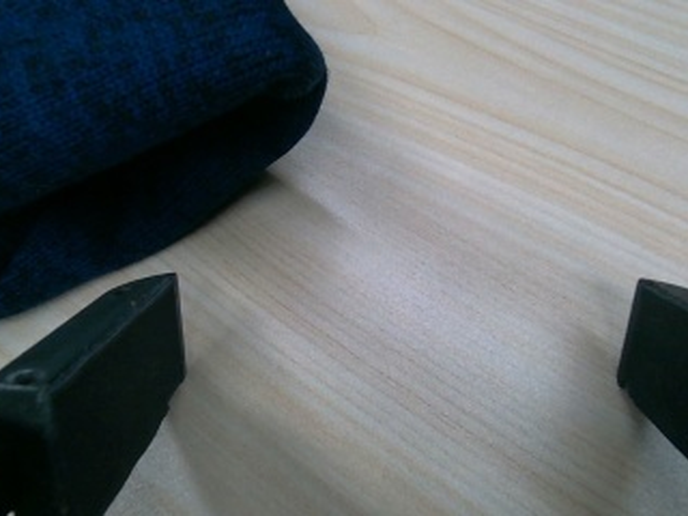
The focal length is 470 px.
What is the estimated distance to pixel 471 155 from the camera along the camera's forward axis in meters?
0.125

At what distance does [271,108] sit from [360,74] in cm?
3.8

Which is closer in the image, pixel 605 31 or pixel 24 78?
pixel 24 78

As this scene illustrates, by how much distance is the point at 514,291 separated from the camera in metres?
0.107

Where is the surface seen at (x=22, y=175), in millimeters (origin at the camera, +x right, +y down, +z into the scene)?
(-63, -16, 93)

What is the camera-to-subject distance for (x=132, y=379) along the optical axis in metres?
0.068

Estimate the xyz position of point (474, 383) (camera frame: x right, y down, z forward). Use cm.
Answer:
(2.8, 2.7, 9.8)

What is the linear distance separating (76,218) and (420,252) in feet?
0.277

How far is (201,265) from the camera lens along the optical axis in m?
0.112

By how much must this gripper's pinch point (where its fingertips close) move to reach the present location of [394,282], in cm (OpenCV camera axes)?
(0.1, -0.3, -0.3)

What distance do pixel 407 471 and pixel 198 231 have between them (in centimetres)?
7.3

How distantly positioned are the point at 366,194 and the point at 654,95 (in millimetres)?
92

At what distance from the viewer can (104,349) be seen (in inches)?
2.41

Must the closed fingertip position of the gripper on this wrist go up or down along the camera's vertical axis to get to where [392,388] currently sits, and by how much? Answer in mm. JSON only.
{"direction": "down", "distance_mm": 19}

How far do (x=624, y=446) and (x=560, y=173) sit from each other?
0.221 ft

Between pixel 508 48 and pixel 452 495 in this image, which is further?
pixel 508 48

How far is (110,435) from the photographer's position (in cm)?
6.3

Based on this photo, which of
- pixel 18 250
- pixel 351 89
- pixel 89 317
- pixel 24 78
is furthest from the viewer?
pixel 351 89

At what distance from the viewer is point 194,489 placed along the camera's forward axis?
90 millimetres

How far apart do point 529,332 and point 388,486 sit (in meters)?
0.045

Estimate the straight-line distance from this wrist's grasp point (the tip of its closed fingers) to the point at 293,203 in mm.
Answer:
34

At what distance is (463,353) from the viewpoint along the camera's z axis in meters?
0.101

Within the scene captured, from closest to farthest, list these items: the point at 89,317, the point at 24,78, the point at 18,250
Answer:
the point at 89,317
the point at 24,78
the point at 18,250

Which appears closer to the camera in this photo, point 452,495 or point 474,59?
point 452,495

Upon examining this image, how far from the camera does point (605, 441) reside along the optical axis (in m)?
0.093

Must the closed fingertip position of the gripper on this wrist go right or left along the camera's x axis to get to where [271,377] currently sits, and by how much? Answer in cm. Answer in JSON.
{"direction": "left", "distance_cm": 2.6}

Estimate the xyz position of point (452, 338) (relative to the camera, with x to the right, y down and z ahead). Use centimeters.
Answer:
(2.4, 1.8, 10.3)
